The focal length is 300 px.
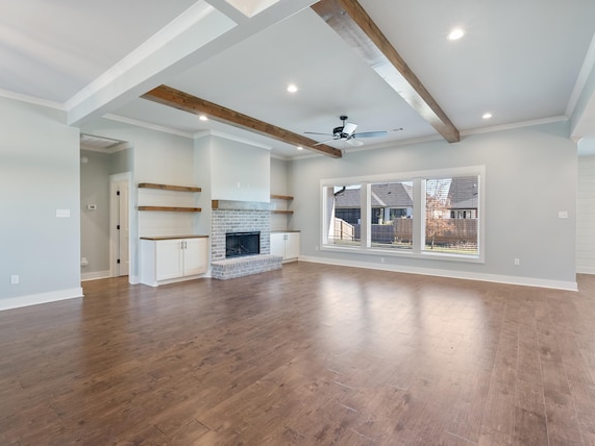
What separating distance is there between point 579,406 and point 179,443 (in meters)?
2.61

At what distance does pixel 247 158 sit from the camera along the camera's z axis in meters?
7.23

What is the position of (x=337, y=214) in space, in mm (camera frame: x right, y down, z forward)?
(1141, -253, 8390)

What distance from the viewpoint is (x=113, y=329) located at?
345 cm

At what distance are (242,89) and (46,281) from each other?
415 cm

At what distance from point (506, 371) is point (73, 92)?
6.11m

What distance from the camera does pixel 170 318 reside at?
3830 mm

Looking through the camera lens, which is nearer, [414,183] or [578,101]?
[578,101]

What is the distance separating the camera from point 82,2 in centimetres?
252

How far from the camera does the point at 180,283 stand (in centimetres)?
580

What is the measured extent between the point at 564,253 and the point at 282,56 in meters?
5.83

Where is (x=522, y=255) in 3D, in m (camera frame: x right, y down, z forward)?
(4.34, 0.63, 5.56)

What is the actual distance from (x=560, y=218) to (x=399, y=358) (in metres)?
4.80

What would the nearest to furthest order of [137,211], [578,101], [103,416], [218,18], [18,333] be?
[103,416], [218,18], [18,333], [578,101], [137,211]

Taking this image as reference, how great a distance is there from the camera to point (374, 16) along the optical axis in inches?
104

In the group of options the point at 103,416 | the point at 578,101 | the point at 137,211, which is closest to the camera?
the point at 103,416

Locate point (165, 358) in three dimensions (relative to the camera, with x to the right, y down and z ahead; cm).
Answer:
(-120, 124, 273)

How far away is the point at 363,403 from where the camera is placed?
2.04m

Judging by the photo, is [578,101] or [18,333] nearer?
[18,333]

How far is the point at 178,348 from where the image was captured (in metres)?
2.95

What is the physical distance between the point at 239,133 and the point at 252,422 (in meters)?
5.85

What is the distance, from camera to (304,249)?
28.7ft

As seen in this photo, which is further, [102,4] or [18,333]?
[18,333]
